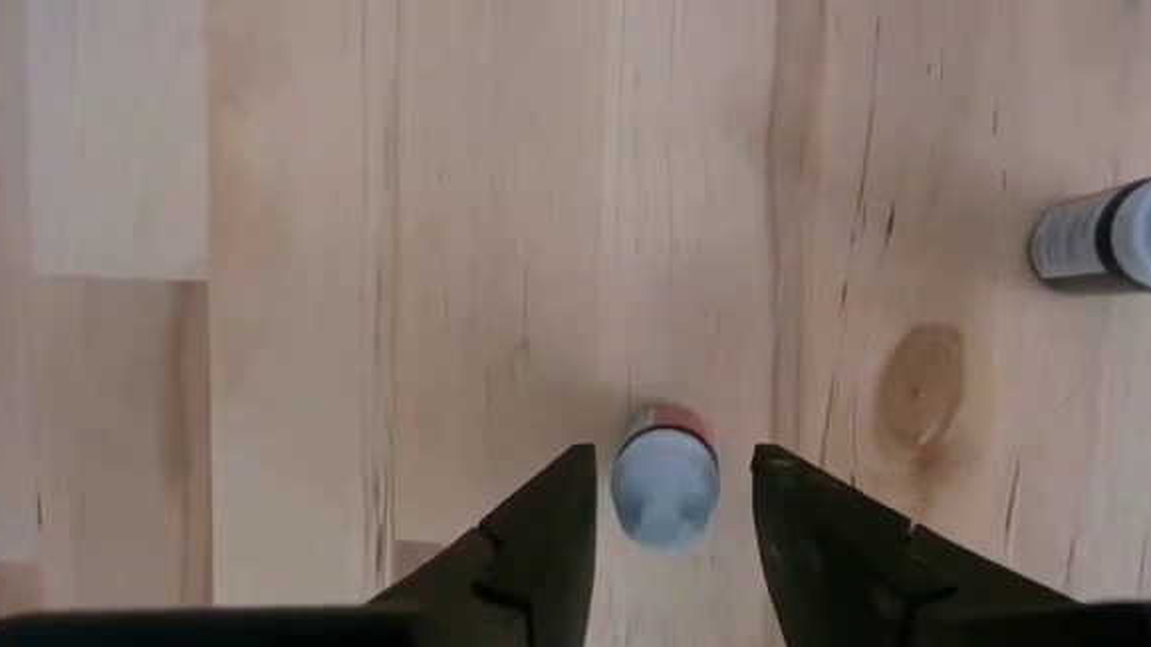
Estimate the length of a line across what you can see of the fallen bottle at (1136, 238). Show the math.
Actual size ≈ 1.7 cm
Opposite edges: (1134, 182), (1139, 289)
Apparent size = √((1139 - 1134)² + (289 - 182)²) = 107 px
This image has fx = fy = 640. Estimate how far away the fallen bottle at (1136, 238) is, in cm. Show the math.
Distance from the camera = focal length × actual size / apparent size = 640 × 1.7 / 107 = 10.2 cm
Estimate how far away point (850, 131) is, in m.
0.13
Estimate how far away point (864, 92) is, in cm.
12.8
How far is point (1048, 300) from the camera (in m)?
0.13
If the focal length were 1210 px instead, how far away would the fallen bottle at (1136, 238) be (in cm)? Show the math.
Distance from the camera = focal length × actual size / apparent size = 1210 × 1.7 / 107 = 19.2 cm
